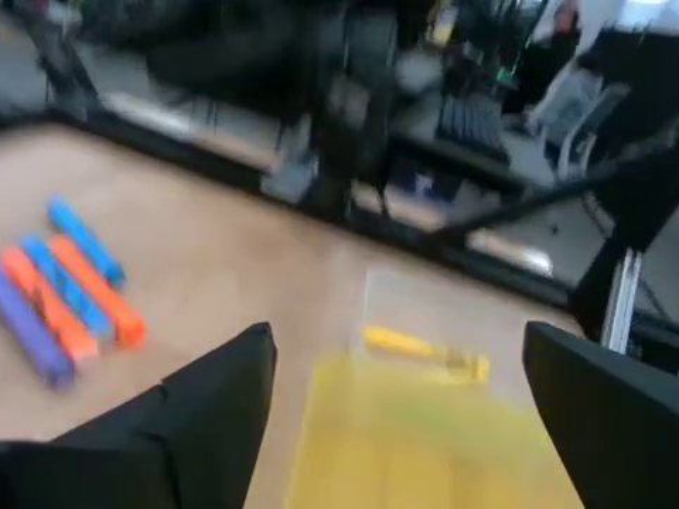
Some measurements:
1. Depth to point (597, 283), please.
55.5 centimetres
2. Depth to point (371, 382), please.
31.5 centimetres
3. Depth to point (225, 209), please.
54.5 centimetres
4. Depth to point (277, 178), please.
61.3 centimetres
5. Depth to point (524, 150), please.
105.3 centimetres
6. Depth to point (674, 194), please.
49.3 centimetres
